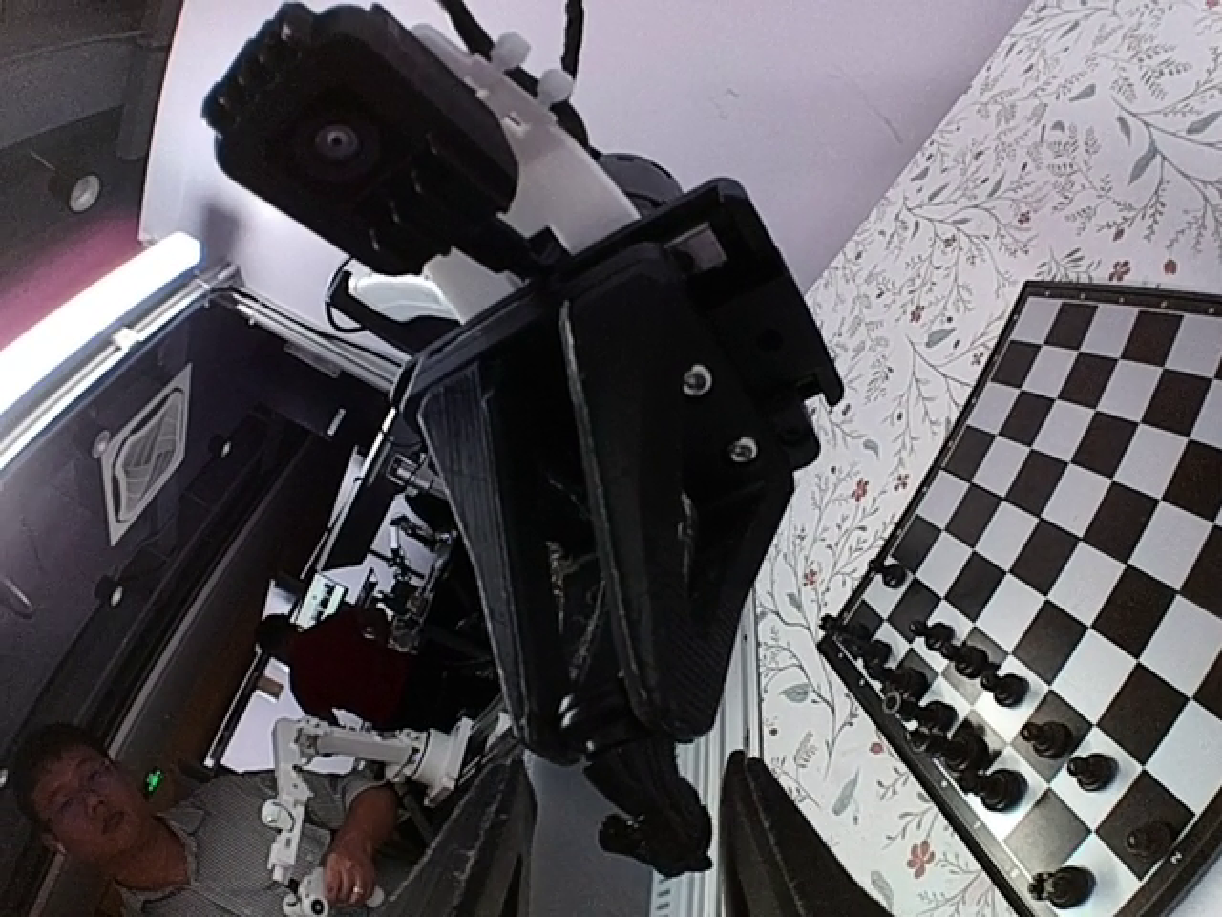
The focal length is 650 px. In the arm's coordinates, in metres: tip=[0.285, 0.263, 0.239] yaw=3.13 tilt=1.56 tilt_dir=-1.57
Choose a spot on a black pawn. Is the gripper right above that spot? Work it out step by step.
Black pawn: pixel (1093, 772)
Spot straight below the gripper: (622, 787)
Gap right in the image ≈ 0.007 m
Gap up in the image ≈ 0.051 m
Image right, in the arm's axes = (cos(yaw), sin(yaw)) = (cos(3.13), sin(3.13)) = (-1.000, 0.012)
Image up, in the arm's axes = (-sin(yaw), cos(yaw)) = (-0.012, -1.000)
Move = gap right × image right + gap up × image up = 0.007 × (-1.000, 0.012) + 0.051 × (-0.012, -1.000) = (-0.008, -0.051) m
Target = tip + move = (0.285, 0.263) + (-0.008, -0.051) = (0.277, 0.212) m
Length of the move = √((-0.008)² + (-0.051)²) = 0.052 m
Lined up (within 0.02 m)? 0.052 ≥ 0.02, so no
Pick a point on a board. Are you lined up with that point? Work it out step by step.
Board: pixel (1058, 535)
Spot straight below the gripper: (622, 787)
Gap right in the image ≈ 0.059 m
Gap up in the image ≈ 0.159 m
Image right, in the arm's axes = (cos(yaw), sin(yaw)) = (cos(3.13), sin(3.13)) = (-1.000, 0.012)
Image up, in the arm's axes = (-sin(yaw), cos(yaw)) = (-0.012, -1.000)
Move = gap right × image right + gap up × image up = 0.059 × (-1.000, 0.012) + 0.159 × (-0.012, -1.000) = (-0.061, -0.158) m
Target = tip + move = (0.285, 0.263) + (-0.061, -0.158) = (0.224, 0.105) m
Length of the move = √((-0.061)² + (-0.158)²) = 0.169 m
Lined up (within 0.02 m)? 0.169 ≥ 0.02, so no
